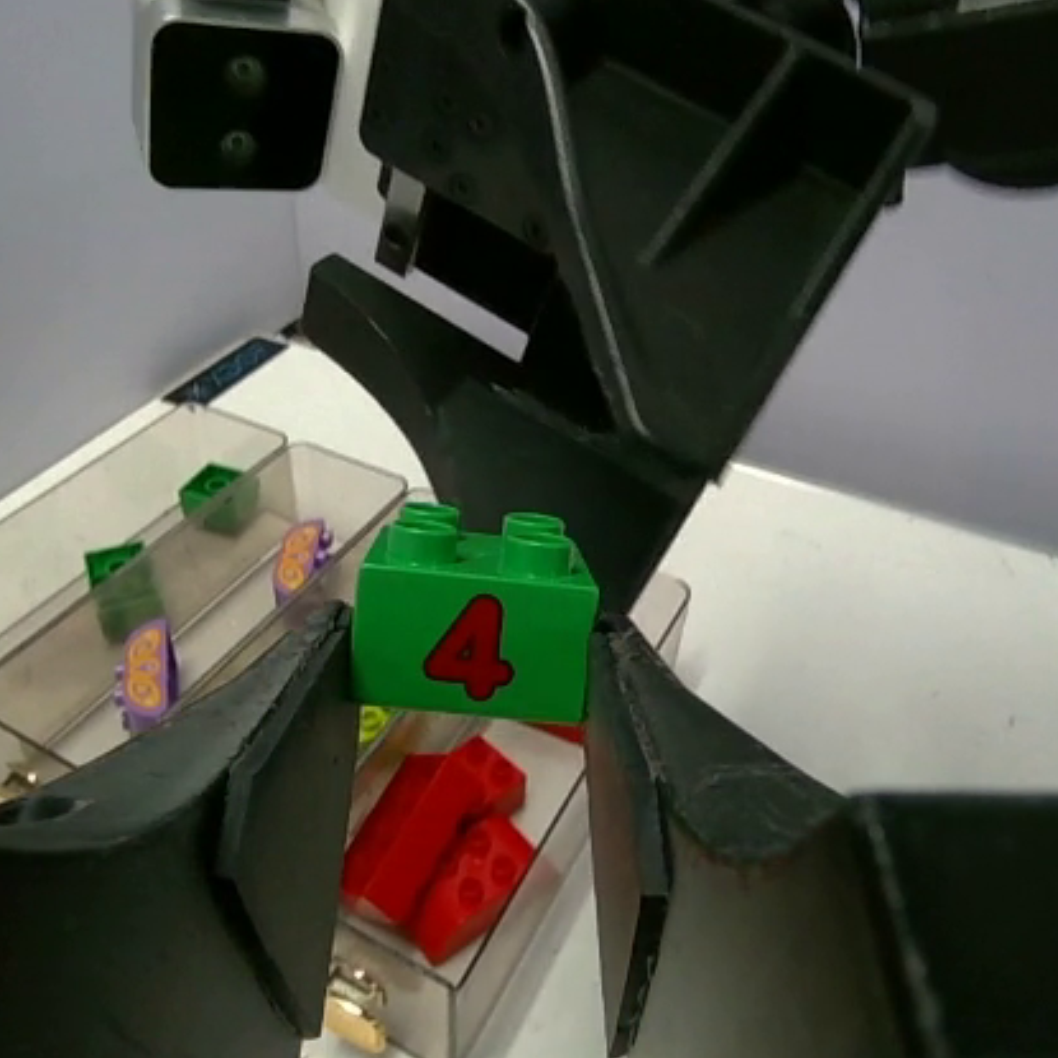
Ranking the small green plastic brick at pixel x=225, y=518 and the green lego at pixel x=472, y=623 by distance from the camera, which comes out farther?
The small green plastic brick

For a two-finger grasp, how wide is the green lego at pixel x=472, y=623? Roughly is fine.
Approximately 31 mm

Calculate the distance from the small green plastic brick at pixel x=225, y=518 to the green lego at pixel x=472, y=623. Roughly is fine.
Approximately 419 mm

